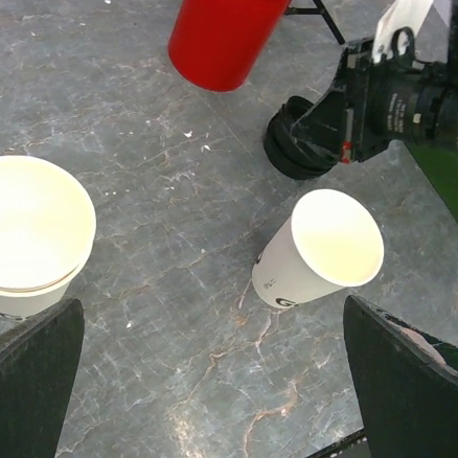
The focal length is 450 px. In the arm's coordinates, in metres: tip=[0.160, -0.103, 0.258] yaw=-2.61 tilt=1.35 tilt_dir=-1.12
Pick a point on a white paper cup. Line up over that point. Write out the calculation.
White paper cup: at (319, 258)
Going straight down, the gripper lands at: (106, 406)
Offset right in the image ≈ 0.145 m
Offset up in the image ≈ 0.106 m
Image right, in the arm's axes = (cos(yaw), sin(yaw)) = (cos(-2.61), sin(-2.61)) = (-0.862, -0.507)
Image up, in the arm's axes = (-sin(yaw), cos(yaw)) = (0.507, -0.862)
Move = offset right × image right + offset up × image up = 0.145 × (-0.862, -0.507) + 0.106 × (0.507, -0.862) = (-0.071, -0.165) m
New position = tip + move = (0.160, -0.103) + (-0.071, -0.165) = (0.089, -0.268) m
Length of the move = √((-0.071)² + (-0.165)²) = 0.180 m
Lined up already (within 0.02 m)? 0.180 ≥ 0.02, so no
